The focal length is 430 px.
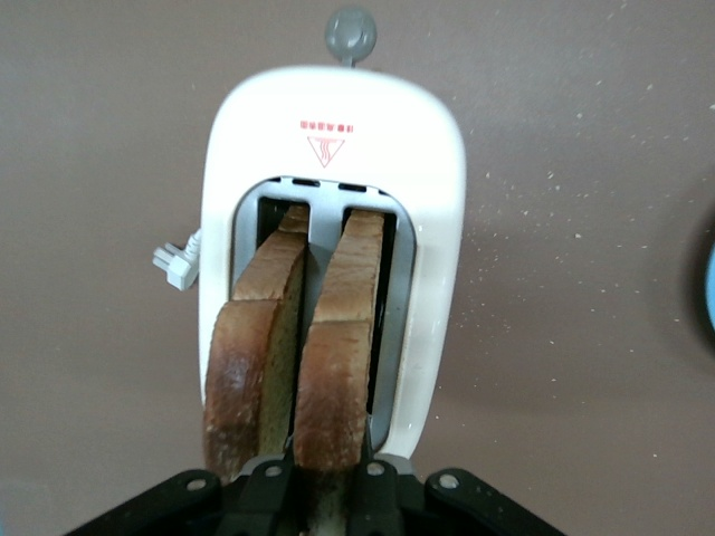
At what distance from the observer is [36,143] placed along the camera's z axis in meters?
0.372

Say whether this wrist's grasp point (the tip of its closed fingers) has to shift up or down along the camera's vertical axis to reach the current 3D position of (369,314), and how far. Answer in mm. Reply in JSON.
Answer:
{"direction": "up", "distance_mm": 49}

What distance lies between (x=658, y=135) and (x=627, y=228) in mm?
71

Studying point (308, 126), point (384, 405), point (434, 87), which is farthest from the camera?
point (434, 87)

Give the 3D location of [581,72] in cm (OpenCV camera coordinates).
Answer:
(16.2, -14.8, 31.5)

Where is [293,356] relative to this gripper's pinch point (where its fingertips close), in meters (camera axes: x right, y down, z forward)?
(-0.021, -0.023, 0.038)

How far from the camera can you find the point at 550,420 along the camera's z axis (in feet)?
1.272

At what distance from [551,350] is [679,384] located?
0.113 meters

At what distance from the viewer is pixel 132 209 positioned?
37.9 centimetres

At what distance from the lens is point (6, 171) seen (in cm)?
38.2

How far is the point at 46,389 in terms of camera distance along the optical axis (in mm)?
437

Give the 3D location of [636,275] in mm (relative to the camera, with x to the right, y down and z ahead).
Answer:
(223, 2, 348)

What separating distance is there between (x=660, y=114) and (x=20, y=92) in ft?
1.678

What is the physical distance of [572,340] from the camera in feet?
1.204

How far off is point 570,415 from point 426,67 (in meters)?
0.321

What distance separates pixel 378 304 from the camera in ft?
0.722

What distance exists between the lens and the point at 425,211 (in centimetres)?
19.5

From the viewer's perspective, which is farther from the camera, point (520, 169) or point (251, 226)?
point (520, 169)

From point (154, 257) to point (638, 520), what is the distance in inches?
19.82

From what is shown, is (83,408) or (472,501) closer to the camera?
(472,501)

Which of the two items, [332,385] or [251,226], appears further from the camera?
[251,226]

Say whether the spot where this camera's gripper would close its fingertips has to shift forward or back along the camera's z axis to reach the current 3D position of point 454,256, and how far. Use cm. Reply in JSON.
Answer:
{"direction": "forward", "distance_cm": 4.1}

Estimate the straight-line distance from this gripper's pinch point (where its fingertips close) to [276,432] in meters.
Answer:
0.026

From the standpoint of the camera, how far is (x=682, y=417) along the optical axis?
1.225 ft

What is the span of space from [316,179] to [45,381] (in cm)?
41.2

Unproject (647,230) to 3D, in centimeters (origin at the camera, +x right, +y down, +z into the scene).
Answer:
(22.5, -3.3, 33.8)

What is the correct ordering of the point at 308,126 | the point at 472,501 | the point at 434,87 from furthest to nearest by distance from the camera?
the point at 434,87 > the point at 308,126 > the point at 472,501
